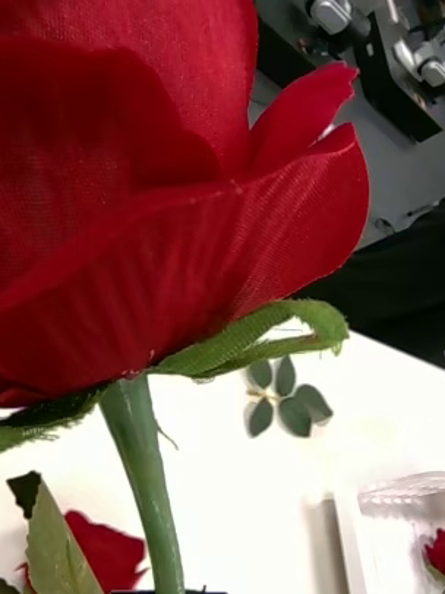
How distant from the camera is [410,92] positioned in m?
3.54

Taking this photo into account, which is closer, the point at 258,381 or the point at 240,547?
the point at 240,547

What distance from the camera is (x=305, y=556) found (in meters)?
0.56

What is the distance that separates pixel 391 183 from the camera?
10.690ft

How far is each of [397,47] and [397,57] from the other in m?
0.15

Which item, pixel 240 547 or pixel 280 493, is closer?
pixel 240 547

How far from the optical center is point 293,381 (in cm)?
64.5

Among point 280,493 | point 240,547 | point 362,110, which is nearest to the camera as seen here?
point 240,547

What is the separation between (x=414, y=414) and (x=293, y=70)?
211.6 centimetres

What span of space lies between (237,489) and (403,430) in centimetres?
35.9

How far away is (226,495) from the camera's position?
51.1 cm

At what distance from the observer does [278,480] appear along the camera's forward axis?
0.57 meters

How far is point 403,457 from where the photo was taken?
2.533 ft

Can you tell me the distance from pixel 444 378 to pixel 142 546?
2.438 feet

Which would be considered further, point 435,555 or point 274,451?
point 435,555

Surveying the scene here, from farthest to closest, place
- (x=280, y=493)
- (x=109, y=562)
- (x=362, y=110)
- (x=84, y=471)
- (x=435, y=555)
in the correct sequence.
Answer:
(x=362, y=110), (x=435, y=555), (x=280, y=493), (x=84, y=471), (x=109, y=562)

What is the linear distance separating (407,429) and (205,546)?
1.424ft

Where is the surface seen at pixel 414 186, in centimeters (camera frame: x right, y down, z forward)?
(112.6, -64.8, 351.5)

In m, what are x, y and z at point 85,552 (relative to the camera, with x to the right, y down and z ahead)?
(-0.080, 0.150, 0.323)

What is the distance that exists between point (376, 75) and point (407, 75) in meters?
0.28

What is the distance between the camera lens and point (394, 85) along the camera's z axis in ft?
11.29

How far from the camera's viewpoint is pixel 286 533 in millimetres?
552

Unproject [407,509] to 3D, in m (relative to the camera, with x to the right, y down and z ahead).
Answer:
(0.226, 0.262, 0.711)
